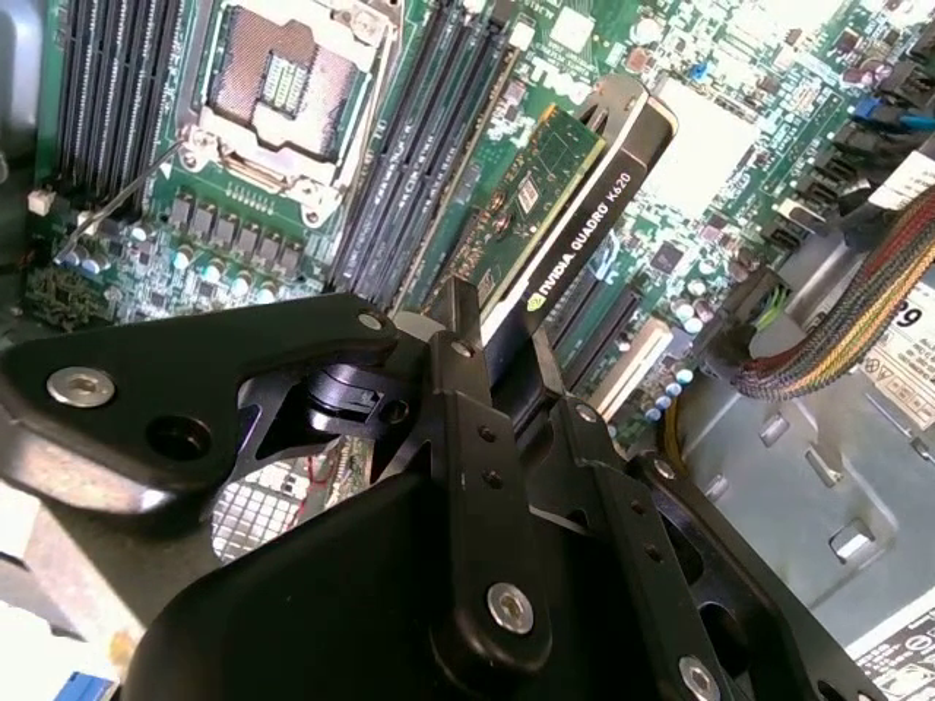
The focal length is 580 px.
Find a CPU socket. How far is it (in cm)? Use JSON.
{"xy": [294, 72], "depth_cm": 22.7}
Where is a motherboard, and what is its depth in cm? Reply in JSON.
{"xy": [244, 152], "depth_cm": 24.1}
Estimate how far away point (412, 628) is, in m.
0.064
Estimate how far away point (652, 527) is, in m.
0.089
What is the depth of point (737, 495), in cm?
24.6
